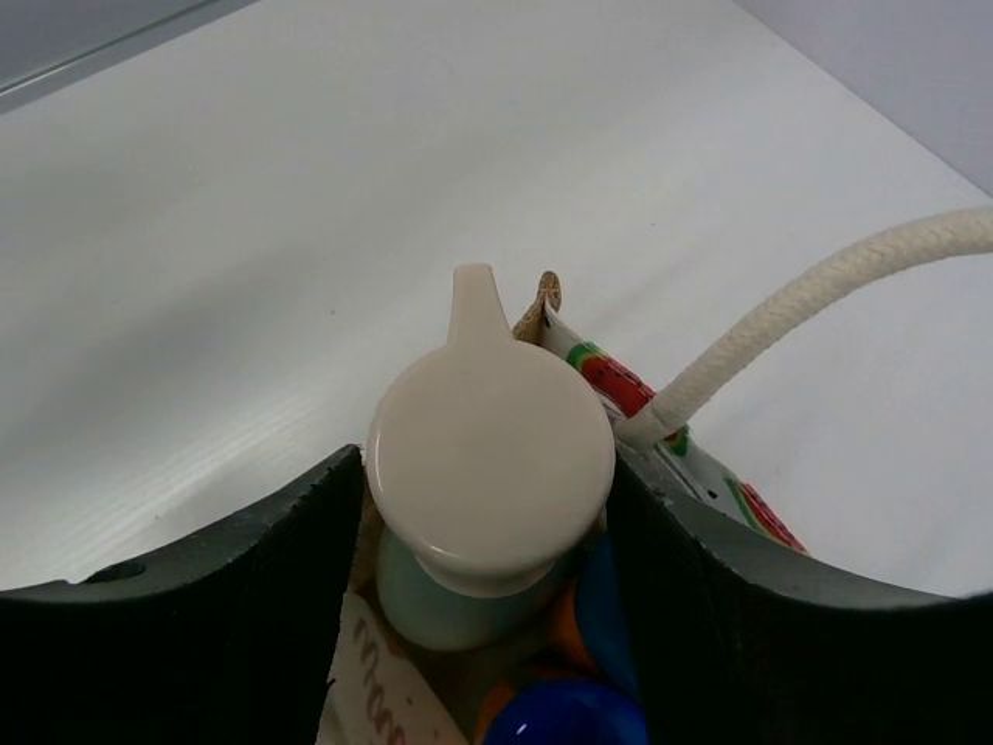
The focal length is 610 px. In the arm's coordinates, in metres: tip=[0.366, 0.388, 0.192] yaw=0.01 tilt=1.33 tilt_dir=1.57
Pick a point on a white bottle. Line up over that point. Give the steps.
White bottle: pixel (491, 449)
Where the gripper would land: (481, 460)
Error right in the image ≈ 0.001 m
Error up in the image ≈ -0.009 m
Image right, in the arm's axes = (cos(yaw), sin(yaw)) = (cos(0.01), sin(0.01)) = (1.000, 0.010)
Image up, in the arm's axes = (-sin(yaw), cos(yaw)) = (-0.010, 1.000)
Move = error right · image right + error up · image up = 0.001 · (1.000, 0.010) + (-0.009) · (-0.010, 1.000) = (0.001, -0.009) m
Target = tip + move = (0.366, 0.388) + (0.001, -0.009) = (0.367, 0.379) m
Length of the move = √(0.001² + (-0.009)²) = 0.009 m
Lined up before moving (within 0.02 m)? 0.009 < 0.02, so yes
